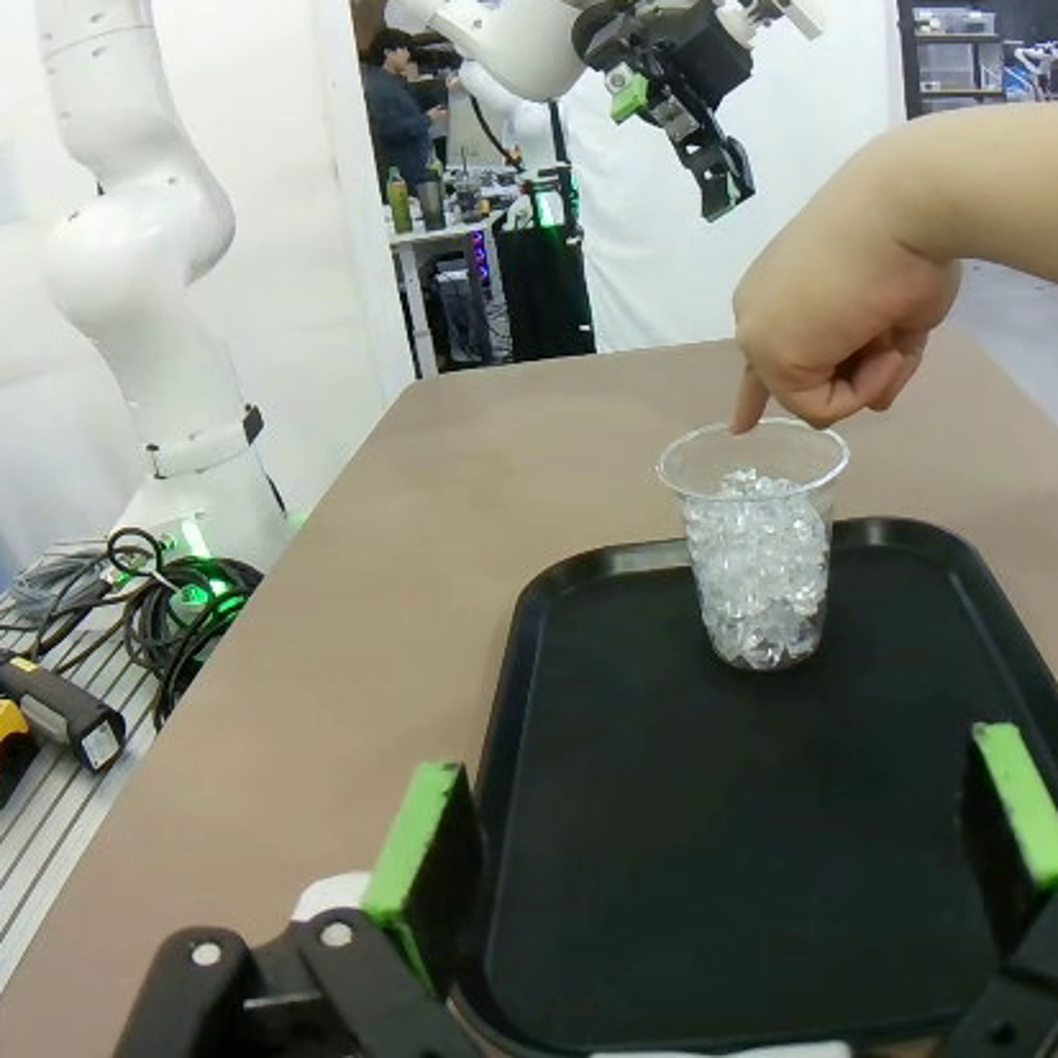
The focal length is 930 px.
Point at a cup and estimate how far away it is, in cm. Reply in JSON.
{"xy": [754, 544], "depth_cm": 40.5}
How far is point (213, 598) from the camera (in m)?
0.776
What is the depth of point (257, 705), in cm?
46.9
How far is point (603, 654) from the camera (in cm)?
46.9
